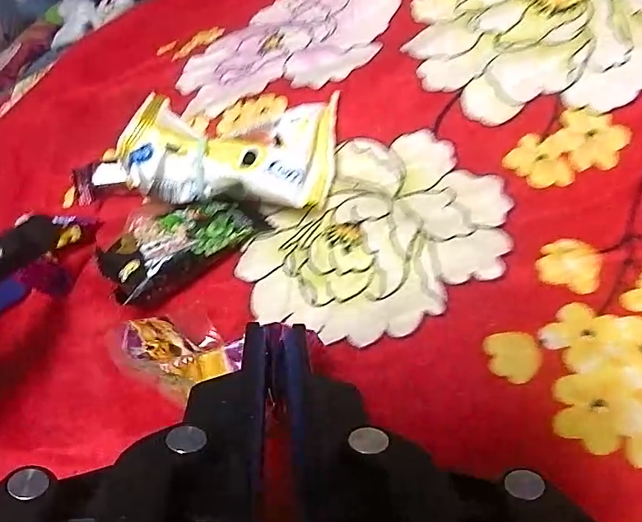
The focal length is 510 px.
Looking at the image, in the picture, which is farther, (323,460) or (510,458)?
(510,458)

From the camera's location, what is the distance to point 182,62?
369 millimetres

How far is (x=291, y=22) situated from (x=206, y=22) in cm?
11.8

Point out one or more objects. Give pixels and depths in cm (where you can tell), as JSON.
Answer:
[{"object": "orange-and-purple candy wrapper", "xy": [168, 352]}, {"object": "black-and-green packet", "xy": [180, 248], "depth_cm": 20.9}, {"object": "yellow-and-white packet", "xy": [230, 161], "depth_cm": 21.5}]

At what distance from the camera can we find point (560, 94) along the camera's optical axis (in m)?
0.186

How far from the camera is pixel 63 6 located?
1290mm

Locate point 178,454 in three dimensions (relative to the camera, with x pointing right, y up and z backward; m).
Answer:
(-0.023, -0.032, -0.076)

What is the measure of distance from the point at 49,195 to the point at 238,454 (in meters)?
0.289

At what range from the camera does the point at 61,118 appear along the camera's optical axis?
1.280ft

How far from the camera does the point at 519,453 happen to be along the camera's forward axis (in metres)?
0.121

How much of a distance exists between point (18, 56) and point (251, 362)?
148.3cm

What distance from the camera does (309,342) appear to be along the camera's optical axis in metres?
0.173

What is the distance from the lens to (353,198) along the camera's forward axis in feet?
0.681

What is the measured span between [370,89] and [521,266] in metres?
0.129

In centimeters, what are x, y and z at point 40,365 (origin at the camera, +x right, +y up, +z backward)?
(-13.1, -5.3, -21.0)

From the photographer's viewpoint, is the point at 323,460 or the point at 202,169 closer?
the point at 323,460

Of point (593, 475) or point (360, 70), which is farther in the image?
point (360, 70)

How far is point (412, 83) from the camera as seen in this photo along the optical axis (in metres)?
0.233
